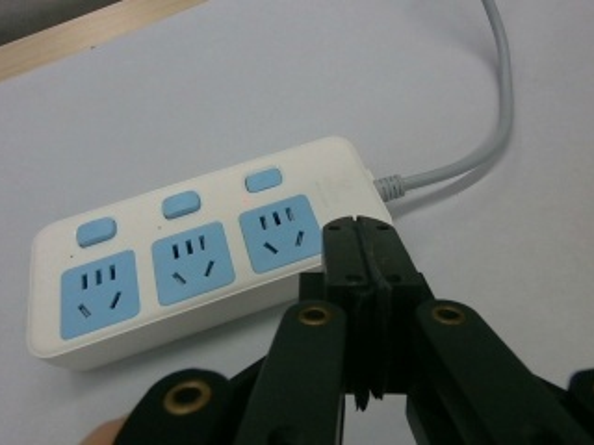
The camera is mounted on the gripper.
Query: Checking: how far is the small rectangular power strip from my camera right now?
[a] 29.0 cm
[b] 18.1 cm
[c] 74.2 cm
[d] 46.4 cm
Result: b
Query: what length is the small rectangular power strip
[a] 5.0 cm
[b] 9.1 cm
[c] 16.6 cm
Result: c
